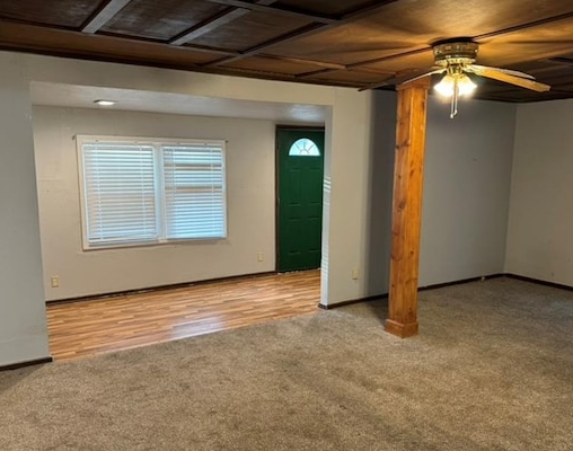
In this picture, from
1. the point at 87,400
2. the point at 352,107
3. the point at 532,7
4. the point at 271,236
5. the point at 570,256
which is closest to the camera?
the point at 532,7

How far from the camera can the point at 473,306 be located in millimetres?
5060

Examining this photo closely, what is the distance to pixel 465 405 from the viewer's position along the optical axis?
2.98 meters

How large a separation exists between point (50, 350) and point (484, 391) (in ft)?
11.0

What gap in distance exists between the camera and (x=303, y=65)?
12.4 feet

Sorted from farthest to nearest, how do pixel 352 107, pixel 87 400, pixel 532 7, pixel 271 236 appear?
pixel 271 236
pixel 352 107
pixel 87 400
pixel 532 7

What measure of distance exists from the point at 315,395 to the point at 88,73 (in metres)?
2.84

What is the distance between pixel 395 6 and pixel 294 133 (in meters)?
4.53

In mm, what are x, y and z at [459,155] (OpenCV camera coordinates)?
(2108, -857, 5734)

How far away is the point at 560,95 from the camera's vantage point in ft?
17.7

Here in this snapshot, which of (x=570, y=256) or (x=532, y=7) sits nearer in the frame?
(x=532, y=7)

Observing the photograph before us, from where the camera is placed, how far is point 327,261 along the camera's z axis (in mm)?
4897

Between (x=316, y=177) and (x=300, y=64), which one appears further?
(x=316, y=177)

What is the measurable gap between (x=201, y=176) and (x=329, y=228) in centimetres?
214

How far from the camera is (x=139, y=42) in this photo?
119 inches

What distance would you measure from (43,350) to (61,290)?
6.51 feet

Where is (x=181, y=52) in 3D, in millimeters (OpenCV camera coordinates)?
(-746, -1223, 3327)

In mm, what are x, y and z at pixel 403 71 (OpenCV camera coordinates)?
(990, -1304, 3998)

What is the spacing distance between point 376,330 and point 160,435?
2269 mm

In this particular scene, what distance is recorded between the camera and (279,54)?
3.37 meters

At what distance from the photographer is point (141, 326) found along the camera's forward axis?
4527 millimetres

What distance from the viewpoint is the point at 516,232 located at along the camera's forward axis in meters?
6.32

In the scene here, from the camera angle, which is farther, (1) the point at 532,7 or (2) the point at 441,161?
(2) the point at 441,161
